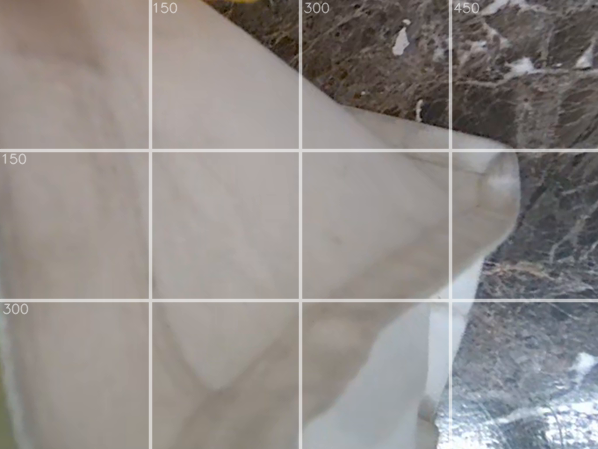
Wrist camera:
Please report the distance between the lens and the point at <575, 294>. 26.2 cm.
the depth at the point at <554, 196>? 25.8 cm.
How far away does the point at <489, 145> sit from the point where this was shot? 25.8 cm.
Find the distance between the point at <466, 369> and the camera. 27.4 cm.
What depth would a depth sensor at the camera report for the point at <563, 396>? 26.8 cm.
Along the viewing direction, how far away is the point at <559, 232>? 26.0 cm.
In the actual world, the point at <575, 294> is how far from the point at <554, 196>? 3.7 cm.
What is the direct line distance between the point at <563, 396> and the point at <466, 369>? 3.6 cm.
